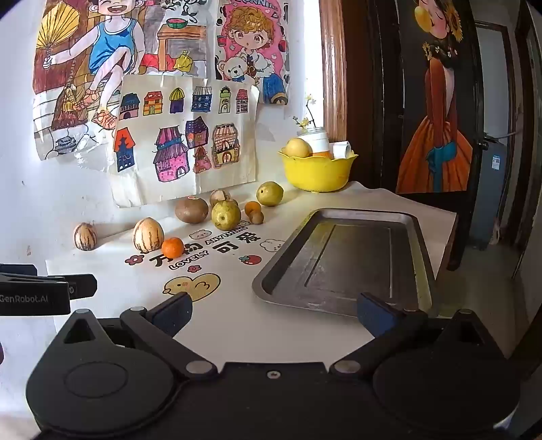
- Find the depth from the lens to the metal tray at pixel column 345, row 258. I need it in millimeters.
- 341 mm
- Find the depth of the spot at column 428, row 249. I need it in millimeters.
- 344 mm
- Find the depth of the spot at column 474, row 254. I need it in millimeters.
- 1459 mm
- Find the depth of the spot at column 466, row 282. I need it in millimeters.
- 1201 mm
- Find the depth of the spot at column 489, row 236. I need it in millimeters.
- 1438 mm
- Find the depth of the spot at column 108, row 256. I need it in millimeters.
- 345 mm
